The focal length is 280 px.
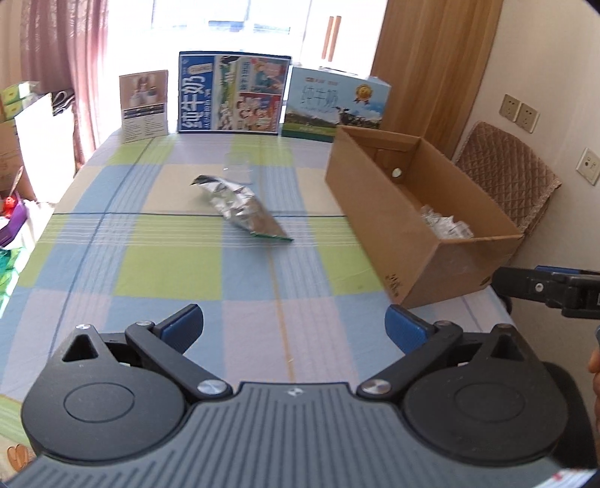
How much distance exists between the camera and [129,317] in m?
0.281

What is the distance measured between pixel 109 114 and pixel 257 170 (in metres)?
1.363

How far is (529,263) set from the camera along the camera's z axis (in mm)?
688

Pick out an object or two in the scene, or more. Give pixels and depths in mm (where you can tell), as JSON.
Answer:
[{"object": "checked tablecloth", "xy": [150, 270], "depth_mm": 339}, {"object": "clear plastic container", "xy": [239, 166]}]

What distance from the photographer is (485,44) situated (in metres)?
0.671

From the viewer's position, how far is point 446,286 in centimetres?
34.6

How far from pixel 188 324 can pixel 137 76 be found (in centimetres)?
64.2

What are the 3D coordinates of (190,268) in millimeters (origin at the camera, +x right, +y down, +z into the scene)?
(-141, 39, 357)

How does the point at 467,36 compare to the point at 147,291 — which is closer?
the point at 147,291

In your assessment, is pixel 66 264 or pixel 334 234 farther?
pixel 334 234

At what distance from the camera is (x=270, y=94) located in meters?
0.635

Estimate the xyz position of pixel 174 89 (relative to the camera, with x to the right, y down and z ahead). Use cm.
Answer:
(-30.6, -37.9, 59.0)

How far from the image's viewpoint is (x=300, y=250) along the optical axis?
0.418 metres

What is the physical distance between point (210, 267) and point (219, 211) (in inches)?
4.83

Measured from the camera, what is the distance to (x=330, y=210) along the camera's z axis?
0.509m

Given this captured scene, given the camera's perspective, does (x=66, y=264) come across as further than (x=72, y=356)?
Yes

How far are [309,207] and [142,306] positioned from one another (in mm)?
328

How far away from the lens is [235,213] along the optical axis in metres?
0.411
